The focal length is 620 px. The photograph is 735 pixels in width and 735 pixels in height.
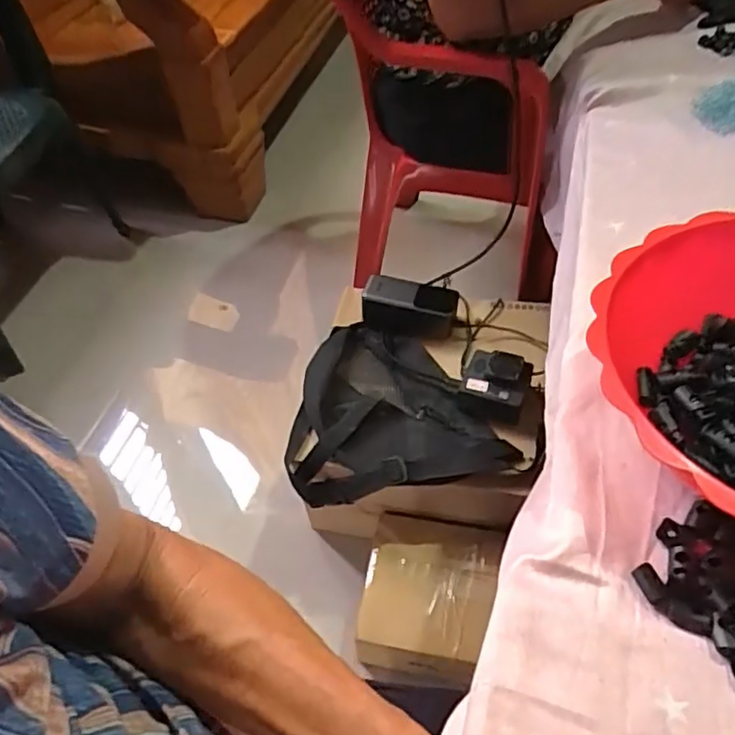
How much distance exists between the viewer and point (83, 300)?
158.1 centimetres

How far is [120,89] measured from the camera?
49.76 inches

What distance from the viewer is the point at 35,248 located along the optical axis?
52.15 inches

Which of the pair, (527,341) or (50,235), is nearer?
(527,341)

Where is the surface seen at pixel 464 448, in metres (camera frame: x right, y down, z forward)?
(0.118, 0.100, 0.754)

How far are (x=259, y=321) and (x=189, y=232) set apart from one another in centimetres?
35.9

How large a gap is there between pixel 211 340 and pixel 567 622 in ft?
5.062

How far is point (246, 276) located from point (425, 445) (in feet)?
2.897

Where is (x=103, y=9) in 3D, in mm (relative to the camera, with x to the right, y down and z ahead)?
(-528, -716, 1236)

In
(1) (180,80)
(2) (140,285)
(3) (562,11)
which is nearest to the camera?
(3) (562,11)

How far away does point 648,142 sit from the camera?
24.92 inches

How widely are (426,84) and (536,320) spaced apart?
1.219 ft

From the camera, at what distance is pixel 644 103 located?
0.689m

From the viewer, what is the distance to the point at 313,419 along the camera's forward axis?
31.12 inches

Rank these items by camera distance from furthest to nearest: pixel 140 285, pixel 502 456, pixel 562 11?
pixel 140 285
pixel 562 11
pixel 502 456

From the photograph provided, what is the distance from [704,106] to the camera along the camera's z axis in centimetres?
65.9

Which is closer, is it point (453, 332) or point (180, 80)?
point (453, 332)

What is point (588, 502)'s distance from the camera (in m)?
0.368

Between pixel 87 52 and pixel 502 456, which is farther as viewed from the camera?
pixel 87 52

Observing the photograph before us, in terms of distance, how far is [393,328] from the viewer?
2.904 ft

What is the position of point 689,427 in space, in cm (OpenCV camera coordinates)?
(19.8, 3.7, 37.8)

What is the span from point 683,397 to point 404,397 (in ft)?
1.520
